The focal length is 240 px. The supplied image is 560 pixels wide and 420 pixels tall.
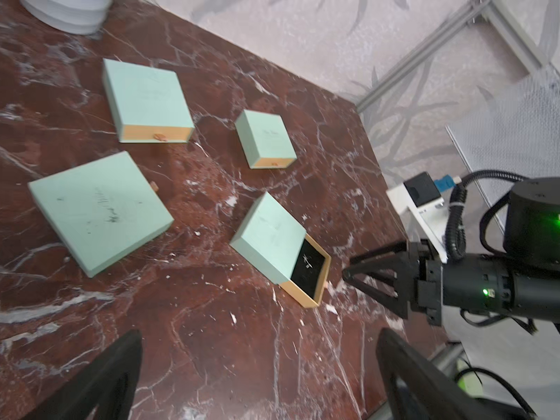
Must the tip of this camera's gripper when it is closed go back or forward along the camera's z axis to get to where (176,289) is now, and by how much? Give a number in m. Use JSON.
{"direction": "forward", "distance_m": 0.173}

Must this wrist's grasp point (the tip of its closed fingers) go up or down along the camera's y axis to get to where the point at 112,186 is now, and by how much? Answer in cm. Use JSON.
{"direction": "up", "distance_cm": 7.3}

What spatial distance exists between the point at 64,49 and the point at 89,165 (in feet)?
0.610

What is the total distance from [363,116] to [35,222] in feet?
3.007

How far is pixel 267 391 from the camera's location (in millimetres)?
294

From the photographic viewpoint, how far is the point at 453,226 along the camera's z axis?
10.51 inches

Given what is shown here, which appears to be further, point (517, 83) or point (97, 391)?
point (517, 83)

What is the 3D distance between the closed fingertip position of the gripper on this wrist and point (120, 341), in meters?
0.051

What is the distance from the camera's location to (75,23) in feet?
0.933

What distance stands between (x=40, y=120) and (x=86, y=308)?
7.92 inches

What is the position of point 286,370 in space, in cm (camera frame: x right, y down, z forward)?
(0.8, 20.3, 32.1)

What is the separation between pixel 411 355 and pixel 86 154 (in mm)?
338

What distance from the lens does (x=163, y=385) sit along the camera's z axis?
8.99 inches

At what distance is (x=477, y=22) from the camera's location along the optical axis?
65.7 centimetres

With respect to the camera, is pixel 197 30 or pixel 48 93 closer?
pixel 48 93

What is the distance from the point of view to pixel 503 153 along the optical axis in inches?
24.14

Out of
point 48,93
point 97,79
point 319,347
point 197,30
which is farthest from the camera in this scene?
point 197,30

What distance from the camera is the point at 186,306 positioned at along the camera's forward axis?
26.8cm

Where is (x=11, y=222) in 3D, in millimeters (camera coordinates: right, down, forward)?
(-250, 11, 196)

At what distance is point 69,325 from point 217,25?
0.572 metres

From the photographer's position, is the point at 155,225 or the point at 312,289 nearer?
the point at 155,225

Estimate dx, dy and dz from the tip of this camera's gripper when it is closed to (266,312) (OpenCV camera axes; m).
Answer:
(-0.012, 0.086, 0.239)

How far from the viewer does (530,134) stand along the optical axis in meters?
0.580

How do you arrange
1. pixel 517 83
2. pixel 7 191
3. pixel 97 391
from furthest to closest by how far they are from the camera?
pixel 517 83 → pixel 7 191 → pixel 97 391

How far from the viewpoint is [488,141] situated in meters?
0.633

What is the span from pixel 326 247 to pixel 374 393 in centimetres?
23.5

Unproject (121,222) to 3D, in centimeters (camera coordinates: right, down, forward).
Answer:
(-16.0, 1.1, 22.4)
